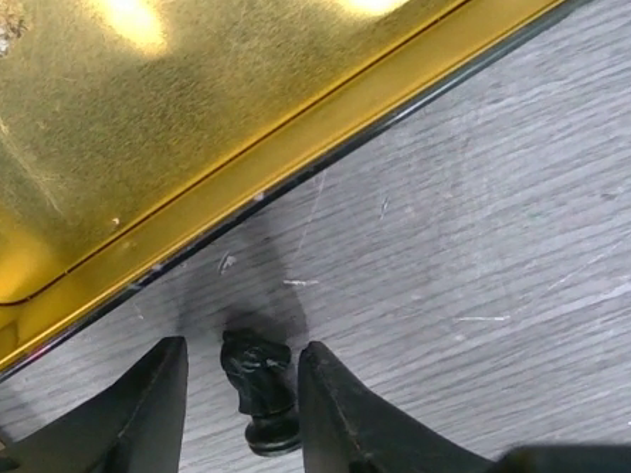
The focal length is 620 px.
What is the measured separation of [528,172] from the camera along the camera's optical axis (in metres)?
0.146

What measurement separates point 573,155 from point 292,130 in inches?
2.61

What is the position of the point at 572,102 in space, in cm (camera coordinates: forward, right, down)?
(14.1, 5.5, -2.9)

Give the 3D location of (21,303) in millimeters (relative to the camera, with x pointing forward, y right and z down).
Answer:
(138, -69, 16)

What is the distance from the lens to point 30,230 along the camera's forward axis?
135 millimetres

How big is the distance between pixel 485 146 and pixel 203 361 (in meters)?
0.085

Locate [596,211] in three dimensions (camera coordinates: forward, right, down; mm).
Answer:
(151, 65, -5)

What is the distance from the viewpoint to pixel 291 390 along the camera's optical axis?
0.153 metres

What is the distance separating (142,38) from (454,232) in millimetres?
82

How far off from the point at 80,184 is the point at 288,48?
5.4 cm

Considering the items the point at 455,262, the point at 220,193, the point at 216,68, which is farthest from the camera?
the point at 455,262

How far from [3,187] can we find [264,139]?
0.059 meters

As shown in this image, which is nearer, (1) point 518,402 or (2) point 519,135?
(2) point 519,135

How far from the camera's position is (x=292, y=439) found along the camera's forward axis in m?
0.150

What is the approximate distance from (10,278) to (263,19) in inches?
3.24

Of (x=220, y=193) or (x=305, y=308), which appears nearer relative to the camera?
(x=220, y=193)

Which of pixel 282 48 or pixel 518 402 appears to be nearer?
pixel 282 48

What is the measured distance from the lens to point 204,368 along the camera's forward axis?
0.509 feet

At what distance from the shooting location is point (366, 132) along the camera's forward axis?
0.087 meters

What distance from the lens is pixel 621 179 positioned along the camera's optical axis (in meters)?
0.148

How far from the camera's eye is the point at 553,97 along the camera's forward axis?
0.140m

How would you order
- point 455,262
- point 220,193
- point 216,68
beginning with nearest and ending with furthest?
point 220,193, point 216,68, point 455,262

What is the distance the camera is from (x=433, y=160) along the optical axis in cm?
14.3
